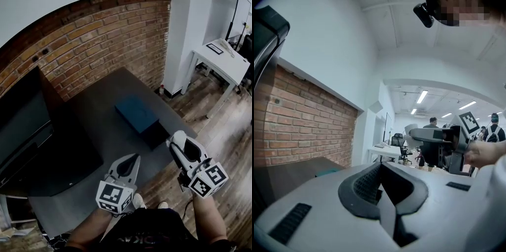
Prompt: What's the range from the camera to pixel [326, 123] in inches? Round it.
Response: Around 28 inches.

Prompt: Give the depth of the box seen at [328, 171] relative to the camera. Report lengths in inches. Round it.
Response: Around 14 inches.

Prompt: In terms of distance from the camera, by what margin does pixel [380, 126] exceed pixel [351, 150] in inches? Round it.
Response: Around 47 inches.

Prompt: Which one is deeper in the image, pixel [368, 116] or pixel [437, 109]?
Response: Pixel [437, 109].

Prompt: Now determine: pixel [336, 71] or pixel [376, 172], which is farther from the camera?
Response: Pixel [336, 71].

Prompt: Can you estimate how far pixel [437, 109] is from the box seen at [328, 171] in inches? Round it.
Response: Around 239 inches.

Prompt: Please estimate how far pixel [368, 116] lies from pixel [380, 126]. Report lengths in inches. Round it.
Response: Around 45 inches.

